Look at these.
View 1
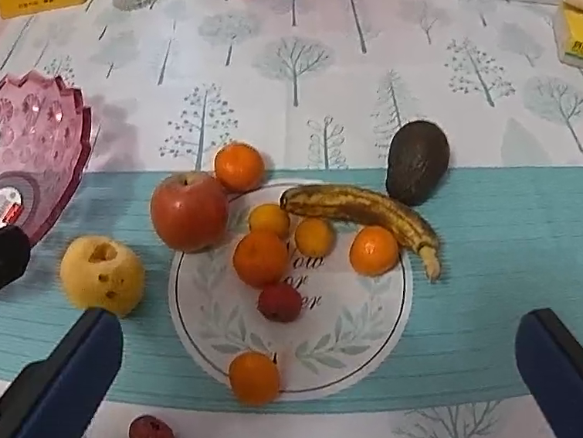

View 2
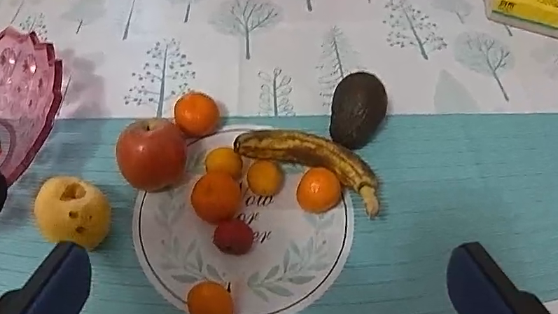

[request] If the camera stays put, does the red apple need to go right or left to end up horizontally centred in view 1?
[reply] Right
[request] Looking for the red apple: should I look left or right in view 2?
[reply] Left
